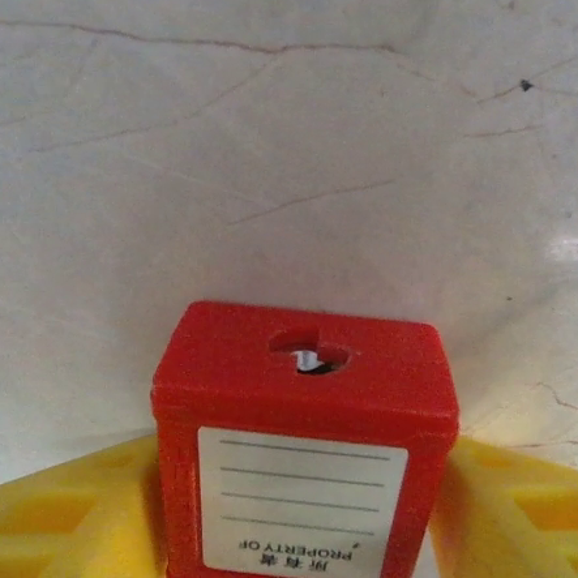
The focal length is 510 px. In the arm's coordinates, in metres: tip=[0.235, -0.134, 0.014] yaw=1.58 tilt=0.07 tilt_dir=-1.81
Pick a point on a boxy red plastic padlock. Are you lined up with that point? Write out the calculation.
Boxy red plastic padlock: at (305, 369)
Where the gripper would land: (302, 460)
Offset right in the picture ≈ 0.001 m
Offset up in the picture ≈ 0.028 m
Picture right, in the arm's axes = (cos(yaw), sin(yaw)) = (cos(1.58), sin(1.58)) = (-0.009, 1.000)
Picture up, in the arm's axes = (-sin(yaw), cos(yaw)) = (-1.000, -0.009)
Move = offset right × picture right + offset up × picture up = 0.001 × (-0.009, 1.000) + 0.028 × (-1.000, -0.009) = (-0.028, 0.001) m
Target = tip + move = (0.235, -0.134) + (-0.028, 0.001) = (0.207, -0.133) m
Length of the move = √((-0.028)² + 0.001²) = 0.028 m
Lined up (within 0.02 m)? 0.028 ≥ 0.02, so no
